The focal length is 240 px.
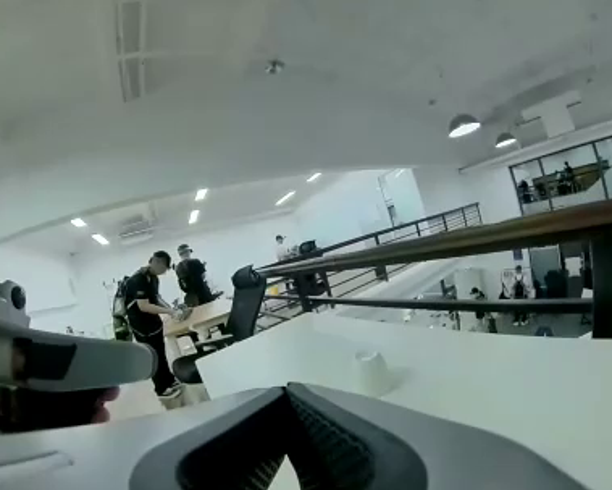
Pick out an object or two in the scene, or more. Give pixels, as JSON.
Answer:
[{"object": "railing", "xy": [603, 283]}]

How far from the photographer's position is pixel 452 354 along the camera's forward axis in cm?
53.1

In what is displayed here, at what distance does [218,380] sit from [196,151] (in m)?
2.84

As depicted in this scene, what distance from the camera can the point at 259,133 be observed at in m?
3.17

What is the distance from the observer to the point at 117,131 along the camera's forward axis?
2268mm

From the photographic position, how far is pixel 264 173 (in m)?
3.27

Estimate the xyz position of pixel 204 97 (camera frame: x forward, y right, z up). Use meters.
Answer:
(2.748, -1.263, 1.904)

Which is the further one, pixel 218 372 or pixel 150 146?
pixel 150 146

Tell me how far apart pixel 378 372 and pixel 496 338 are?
0.36 metres

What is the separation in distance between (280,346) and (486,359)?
0.70 m

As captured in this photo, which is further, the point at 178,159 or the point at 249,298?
the point at 178,159

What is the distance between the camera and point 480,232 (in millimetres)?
615

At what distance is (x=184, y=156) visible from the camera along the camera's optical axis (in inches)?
106.66

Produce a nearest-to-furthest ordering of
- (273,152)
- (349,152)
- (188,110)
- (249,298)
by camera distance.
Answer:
(249,298) → (188,110) → (273,152) → (349,152)

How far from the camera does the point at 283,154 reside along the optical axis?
3405 mm

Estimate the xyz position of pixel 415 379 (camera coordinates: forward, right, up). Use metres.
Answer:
(0.484, 0.255, -0.300)

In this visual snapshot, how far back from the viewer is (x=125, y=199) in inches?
92.46

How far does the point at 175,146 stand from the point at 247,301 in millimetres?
2157
